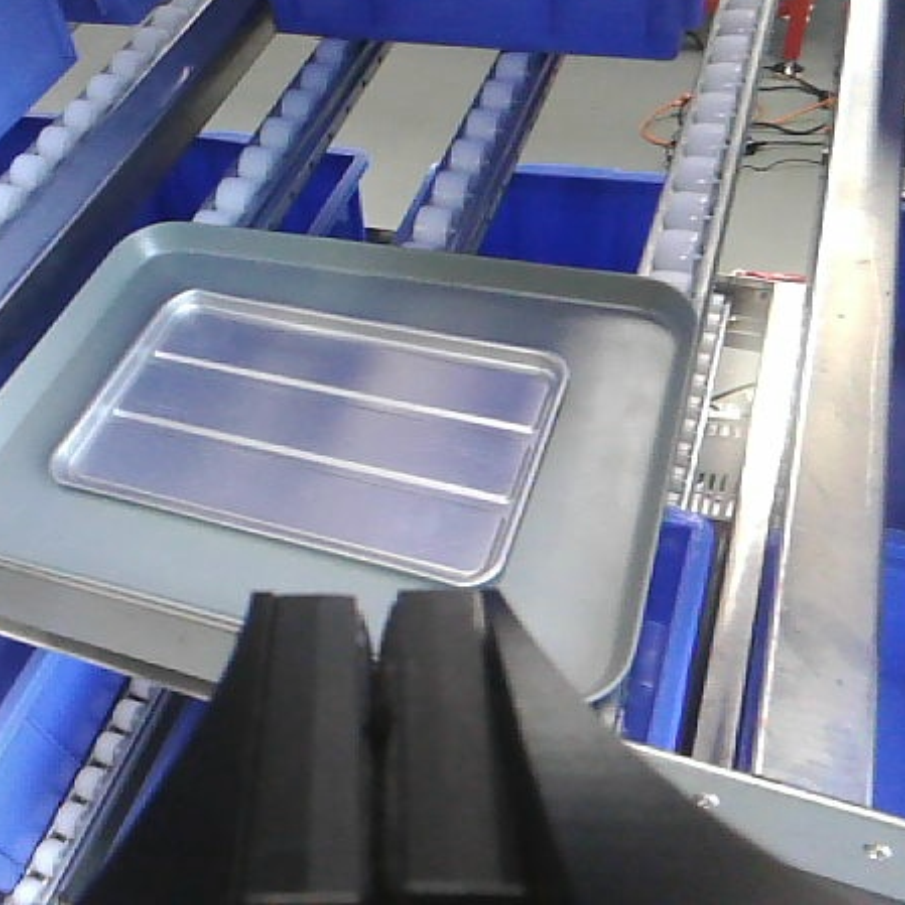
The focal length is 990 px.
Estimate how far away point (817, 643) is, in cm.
33.5
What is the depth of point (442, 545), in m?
0.417
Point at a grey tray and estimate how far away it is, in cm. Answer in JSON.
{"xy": [269, 412], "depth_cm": 48.7}
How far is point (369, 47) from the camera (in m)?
0.758
